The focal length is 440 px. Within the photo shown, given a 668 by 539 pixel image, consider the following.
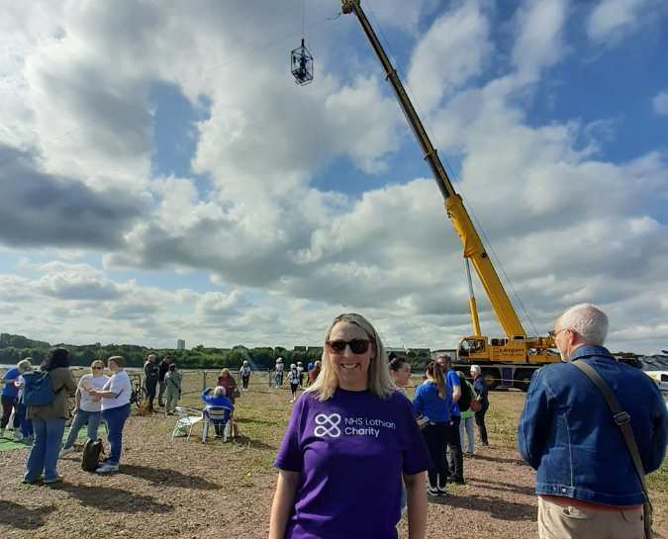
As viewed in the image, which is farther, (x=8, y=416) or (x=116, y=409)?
(x=8, y=416)

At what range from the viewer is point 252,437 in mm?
10648

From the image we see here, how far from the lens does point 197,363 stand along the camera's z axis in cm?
5469

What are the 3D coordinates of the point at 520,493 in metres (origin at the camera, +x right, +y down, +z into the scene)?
(2.86, 3.43, 6.79)

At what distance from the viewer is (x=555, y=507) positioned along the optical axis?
2.42 metres

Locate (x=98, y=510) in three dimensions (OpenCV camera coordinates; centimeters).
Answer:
(-296, 303, 555)

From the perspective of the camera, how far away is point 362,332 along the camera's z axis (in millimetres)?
2248

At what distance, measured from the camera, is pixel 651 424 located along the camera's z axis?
2.36 metres

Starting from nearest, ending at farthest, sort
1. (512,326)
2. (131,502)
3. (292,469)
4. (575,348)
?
(292,469), (575,348), (131,502), (512,326)

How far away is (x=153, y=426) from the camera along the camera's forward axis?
1152 centimetres

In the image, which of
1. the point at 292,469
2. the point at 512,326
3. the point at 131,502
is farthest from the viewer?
the point at 512,326

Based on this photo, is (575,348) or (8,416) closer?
(575,348)

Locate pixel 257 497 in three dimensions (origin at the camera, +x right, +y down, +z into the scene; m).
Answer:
(-1.08, 3.25, 6.28)

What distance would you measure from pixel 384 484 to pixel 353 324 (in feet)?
2.44

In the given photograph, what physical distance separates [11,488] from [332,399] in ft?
21.8

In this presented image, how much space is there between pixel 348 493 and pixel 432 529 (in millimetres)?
4170

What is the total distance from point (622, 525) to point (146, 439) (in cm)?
982

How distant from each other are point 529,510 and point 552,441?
4516 mm

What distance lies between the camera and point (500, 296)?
2162cm

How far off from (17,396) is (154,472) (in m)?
5.05

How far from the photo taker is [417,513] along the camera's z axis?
207 cm

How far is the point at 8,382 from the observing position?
9969mm
